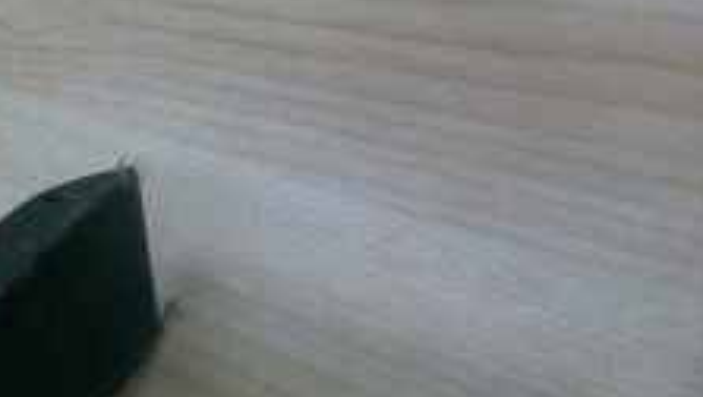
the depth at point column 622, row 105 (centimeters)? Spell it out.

eleven centimetres

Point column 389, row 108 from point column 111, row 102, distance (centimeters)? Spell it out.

five centimetres

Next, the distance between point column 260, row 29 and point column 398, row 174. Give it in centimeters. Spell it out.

four centimetres

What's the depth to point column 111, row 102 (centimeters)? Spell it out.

twelve centimetres

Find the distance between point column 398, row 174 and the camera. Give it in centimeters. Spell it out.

eleven centimetres

